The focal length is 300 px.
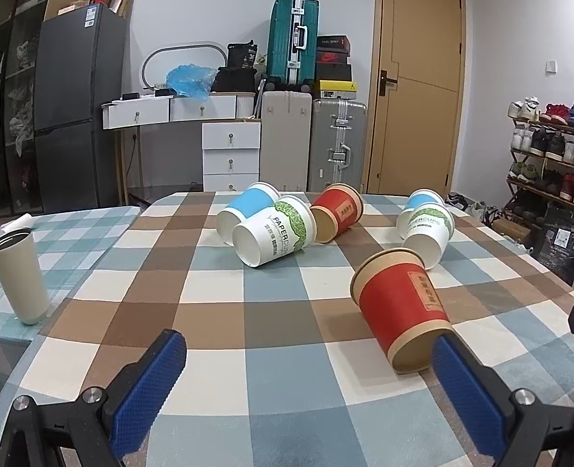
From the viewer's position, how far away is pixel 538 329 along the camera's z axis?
0.225 meters

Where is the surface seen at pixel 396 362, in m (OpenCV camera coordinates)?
(0.077, 0.091, 0.185)

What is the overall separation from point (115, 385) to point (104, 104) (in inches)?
81.02

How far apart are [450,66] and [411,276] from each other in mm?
2790

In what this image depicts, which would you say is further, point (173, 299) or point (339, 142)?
point (339, 142)

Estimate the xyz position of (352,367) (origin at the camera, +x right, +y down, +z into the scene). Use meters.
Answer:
(0.049, 0.103, 0.207)

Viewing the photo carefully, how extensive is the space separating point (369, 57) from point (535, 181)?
60.86 inches

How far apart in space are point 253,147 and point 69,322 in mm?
1588

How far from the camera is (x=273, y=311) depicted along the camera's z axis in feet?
0.895

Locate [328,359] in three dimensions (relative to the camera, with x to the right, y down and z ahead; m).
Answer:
(0.031, 0.099, 0.216)

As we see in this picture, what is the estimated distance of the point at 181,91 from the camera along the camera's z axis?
1.484 m

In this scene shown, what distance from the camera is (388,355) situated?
190 millimetres

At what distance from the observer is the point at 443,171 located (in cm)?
244.1

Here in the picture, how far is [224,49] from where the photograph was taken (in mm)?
1751

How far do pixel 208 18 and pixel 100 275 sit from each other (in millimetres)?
2169

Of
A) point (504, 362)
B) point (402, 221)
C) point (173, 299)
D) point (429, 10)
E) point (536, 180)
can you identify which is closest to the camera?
point (504, 362)

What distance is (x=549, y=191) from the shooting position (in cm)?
120.8

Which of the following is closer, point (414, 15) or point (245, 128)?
point (245, 128)

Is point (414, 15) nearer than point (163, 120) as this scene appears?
No

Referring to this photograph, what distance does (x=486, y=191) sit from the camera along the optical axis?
2.063 meters

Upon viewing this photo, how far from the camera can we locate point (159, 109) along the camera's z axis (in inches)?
58.65

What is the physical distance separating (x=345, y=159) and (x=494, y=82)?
5.252 ft

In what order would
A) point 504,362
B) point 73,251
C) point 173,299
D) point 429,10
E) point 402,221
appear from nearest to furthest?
point 504,362, point 173,299, point 402,221, point 73,251, point 429,10
